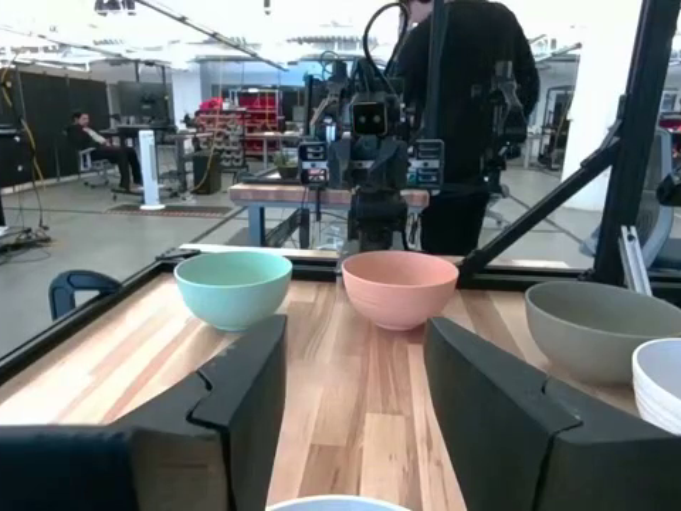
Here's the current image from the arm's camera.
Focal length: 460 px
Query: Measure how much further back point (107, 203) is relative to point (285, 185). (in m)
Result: 3.30 metres
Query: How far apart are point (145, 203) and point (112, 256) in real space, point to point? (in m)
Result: 1.67 metres
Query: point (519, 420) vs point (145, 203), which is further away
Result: Point (145, 203)
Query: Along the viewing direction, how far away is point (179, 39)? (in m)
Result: 4.74 metres
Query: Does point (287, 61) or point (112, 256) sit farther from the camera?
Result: Point (287, 61)
